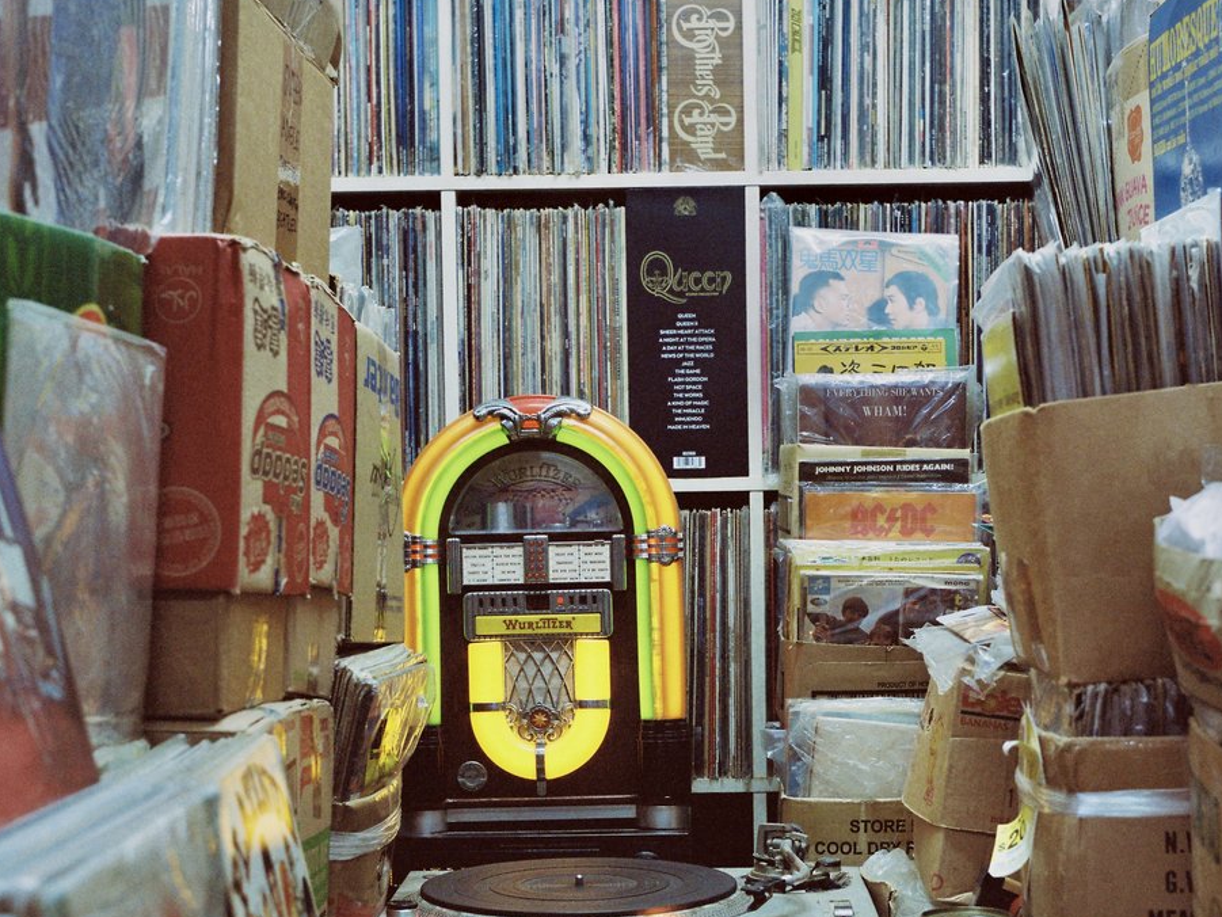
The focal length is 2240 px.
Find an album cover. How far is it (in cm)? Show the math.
Position in the image: (884, 410)
Edges: (784, 410), (977, 410)
Apparent size = 977 - 784 = 193 px
Physical size ≈ 27.4 cm
Depth = focal length × physical size / apparent size = 2240 × 27.4 / 193 = 318.0 cm
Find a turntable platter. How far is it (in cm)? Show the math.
Position in the image: (579, 890)
Edges: (421, 893), (735, 886)
Apparent size = √((735 - 421)² + (893 - 886)²) = 314 px
Physical size ≈ 33.9 cm
Depth = focal length × physical size / apparent size = 2240 × 33.9 / 314 = 241.8 cm
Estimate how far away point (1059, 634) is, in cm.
185.8
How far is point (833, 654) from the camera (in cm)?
298.6
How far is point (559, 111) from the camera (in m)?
3.573
